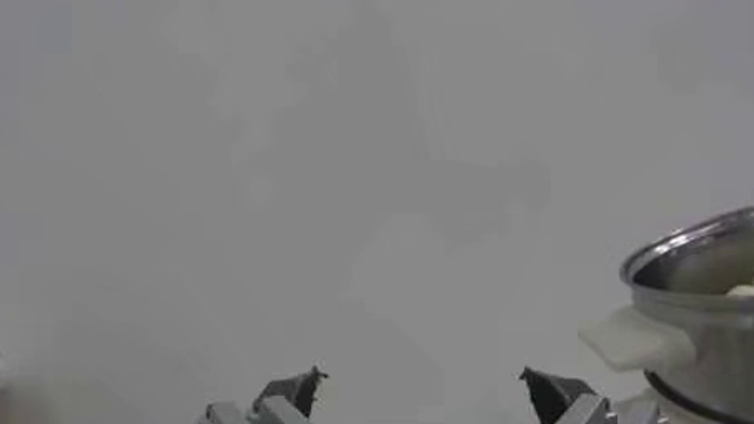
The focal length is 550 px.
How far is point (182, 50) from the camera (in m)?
0.583
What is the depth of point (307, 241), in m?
0.620
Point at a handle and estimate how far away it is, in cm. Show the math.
Location: (633, 341)
Endpoints: (580, 338), (689, 338)
Apparent span = 689 - 580 = 109 px
Real span ~ 7.0 cm
Distance = focal length * real span / apparent span = 550 * 7.0 / 109 = 35.3 cm
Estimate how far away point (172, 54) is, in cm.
58.3
